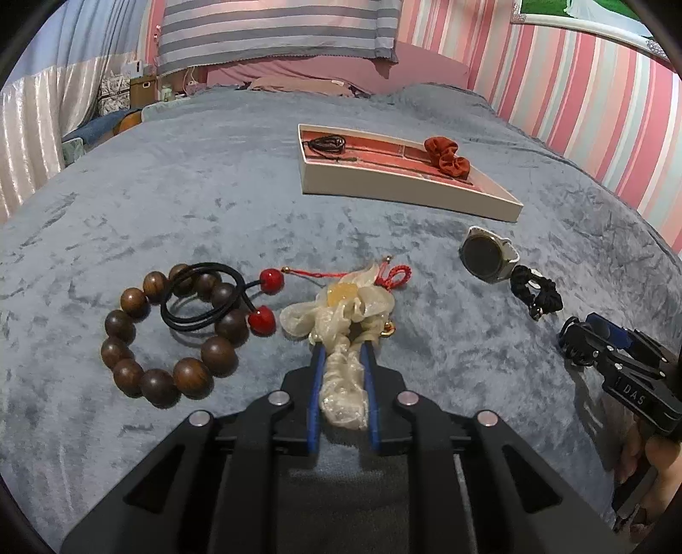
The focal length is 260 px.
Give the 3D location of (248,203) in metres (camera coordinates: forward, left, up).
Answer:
(0.240, 0.092, 0.075)

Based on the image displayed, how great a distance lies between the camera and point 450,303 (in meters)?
0.19

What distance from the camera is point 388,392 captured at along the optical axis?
0.08 meters

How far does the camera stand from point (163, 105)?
47.20 inches

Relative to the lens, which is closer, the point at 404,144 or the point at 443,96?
the point at 404,144

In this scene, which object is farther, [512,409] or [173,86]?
[173,86]

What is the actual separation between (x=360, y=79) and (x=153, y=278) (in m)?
2.00

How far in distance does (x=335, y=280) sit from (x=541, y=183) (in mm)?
667

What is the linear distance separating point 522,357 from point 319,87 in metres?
1.77

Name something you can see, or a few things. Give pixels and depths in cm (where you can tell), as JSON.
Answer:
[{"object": "black hair tie", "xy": [200, 298]}, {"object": "wooden bead bracklet", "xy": [171, 337], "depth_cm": 13.0}, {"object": "cream scrunchie", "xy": [343, 337], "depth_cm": 11.4}, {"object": "red knotted cord", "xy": [394, 275]}, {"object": "grey bed", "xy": [213, 205], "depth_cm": 23.1}]

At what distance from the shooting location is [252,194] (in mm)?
256

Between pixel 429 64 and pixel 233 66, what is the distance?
4.797ft

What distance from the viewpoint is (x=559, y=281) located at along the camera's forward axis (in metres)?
0.26

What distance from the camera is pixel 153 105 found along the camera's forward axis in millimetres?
1190

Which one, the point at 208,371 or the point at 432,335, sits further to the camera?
the point at 432,335

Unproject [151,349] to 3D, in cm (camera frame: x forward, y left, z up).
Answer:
(12.1, 11.3, -4.1)

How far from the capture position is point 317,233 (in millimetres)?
220

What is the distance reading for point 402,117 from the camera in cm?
100.4
